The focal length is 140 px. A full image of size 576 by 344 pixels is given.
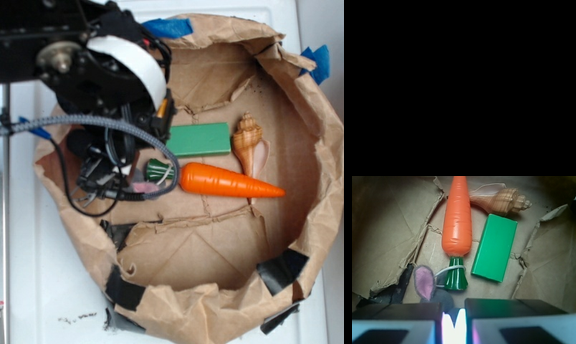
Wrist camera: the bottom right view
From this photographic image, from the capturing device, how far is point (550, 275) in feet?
0.48

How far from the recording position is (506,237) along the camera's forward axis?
13.9 cm

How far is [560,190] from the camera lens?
155 mm

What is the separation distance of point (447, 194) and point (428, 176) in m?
0.03

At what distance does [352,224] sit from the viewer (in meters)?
0.15

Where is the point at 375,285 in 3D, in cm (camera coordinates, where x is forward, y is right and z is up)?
(11.1, -7.5, -2.2)

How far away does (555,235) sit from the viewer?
0.498 ft

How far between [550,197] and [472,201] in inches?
3.57

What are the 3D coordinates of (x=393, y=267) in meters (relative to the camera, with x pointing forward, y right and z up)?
(0.142, -0.074, -0.008)

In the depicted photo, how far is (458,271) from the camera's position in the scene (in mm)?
130

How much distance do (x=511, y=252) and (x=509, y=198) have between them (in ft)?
0.17

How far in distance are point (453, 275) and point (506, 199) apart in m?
0.09

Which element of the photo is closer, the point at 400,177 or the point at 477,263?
the point at 477,263

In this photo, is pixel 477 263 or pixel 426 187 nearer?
pixel 477 263

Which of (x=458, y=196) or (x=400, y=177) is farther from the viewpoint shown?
(x=400, y=177)

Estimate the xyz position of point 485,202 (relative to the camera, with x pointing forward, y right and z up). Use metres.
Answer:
(0.148, 0.022, 0.059)

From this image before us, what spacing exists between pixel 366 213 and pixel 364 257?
0.181ft

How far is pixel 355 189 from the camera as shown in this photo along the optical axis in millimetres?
145

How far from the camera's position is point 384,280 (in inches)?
5.47

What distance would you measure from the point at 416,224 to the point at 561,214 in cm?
15.8

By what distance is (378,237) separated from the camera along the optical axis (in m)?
0.15
